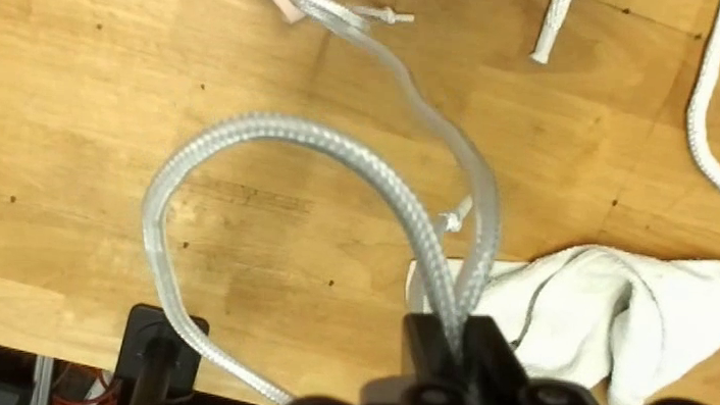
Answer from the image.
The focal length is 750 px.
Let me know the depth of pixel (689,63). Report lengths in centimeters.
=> about 66.6 cm
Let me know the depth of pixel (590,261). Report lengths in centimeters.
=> about 68.4 cm
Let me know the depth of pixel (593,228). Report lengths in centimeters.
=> about 70.9 cm
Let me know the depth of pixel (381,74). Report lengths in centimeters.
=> about 63.8 cm
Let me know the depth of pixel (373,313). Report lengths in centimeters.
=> about 71.3 cm
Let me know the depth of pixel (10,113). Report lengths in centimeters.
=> about 61.4 cm
